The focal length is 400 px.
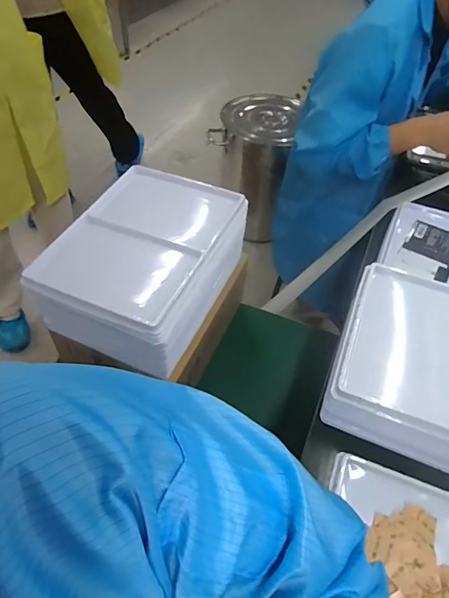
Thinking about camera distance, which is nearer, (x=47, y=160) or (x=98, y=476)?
(x=98, y=476)

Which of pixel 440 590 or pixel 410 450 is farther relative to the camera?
pixel 410 450

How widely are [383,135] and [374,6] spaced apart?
0.757 ft

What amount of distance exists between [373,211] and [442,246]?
21.3 centimetres

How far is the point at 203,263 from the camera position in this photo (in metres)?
0.639

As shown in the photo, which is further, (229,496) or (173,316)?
(173,316)

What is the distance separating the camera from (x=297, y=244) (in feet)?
3.749

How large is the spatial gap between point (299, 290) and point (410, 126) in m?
0.432

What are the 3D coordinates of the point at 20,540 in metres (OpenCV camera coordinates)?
(-0.081, 0.096, 0.160)

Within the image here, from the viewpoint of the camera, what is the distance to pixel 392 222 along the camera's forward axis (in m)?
0.801

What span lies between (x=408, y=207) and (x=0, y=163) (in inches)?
37.80

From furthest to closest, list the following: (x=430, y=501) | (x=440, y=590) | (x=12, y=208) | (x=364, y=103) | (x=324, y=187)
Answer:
(x=12, y=208) → (x=324, y=187) → (x=364, y=103) → (x=430, y=501) → (x=440, y=590)

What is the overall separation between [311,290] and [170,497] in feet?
3.184

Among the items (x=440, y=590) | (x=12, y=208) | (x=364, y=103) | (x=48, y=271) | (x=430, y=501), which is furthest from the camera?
(x=12, y=208)

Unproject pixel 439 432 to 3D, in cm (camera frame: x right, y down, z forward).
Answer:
(25.8, 16.0, 48.2)

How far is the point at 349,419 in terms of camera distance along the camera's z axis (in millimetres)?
552

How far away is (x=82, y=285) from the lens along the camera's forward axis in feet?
2.109

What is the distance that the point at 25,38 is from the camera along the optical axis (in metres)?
1.008

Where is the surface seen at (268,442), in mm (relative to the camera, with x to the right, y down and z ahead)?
(34, 112, 313)

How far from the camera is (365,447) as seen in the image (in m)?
0.549

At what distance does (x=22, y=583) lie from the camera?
0.504 ft

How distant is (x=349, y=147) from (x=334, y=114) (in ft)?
0.247

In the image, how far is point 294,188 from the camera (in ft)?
3.319
